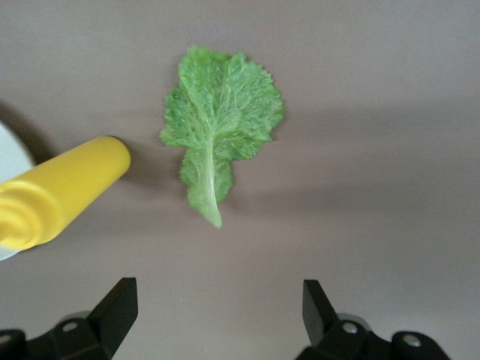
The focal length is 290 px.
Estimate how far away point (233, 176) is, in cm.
32.9
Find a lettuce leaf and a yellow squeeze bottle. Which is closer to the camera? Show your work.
Lettuce leaf: at (223, 109), depth ≈ 28.4 cm
Yellow squeeze bottle: at (42, 200), depth ≈ 18.1 cm
Compare the depths: 18.1 < 28.4
Answer: yellow squeeze bottle
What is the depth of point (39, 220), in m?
0.18
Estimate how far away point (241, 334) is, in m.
0.41
